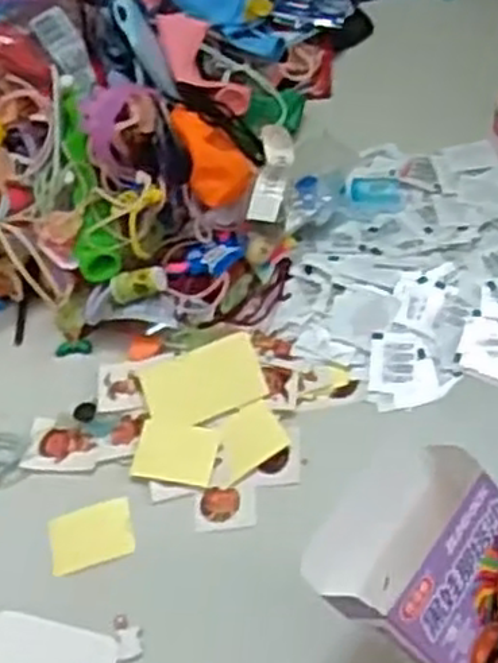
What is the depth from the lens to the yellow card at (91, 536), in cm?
43.9
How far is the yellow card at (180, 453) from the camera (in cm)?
45.5
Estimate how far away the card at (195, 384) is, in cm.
46.7
